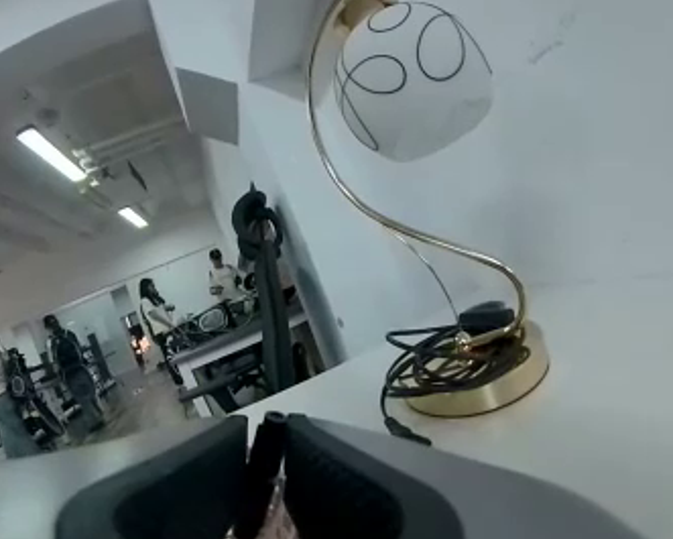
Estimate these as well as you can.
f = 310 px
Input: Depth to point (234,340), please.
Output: Point (234,340) sits 4.6 feet from the camera.
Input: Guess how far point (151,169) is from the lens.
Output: The picture puts point (151,169) at a depth of 11.6 feet.
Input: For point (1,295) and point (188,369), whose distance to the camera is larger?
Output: Ranking point (1,295) and point (188,369) by depth, the farther comes out as point (1,295).
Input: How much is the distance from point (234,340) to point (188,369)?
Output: Measured point to point, point (234,340) and point (188,369) are 0.9 feet apart.
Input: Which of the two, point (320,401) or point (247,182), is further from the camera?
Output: Between point (320,401) and point (247,182), the one lying at greater depth is point (247,182).
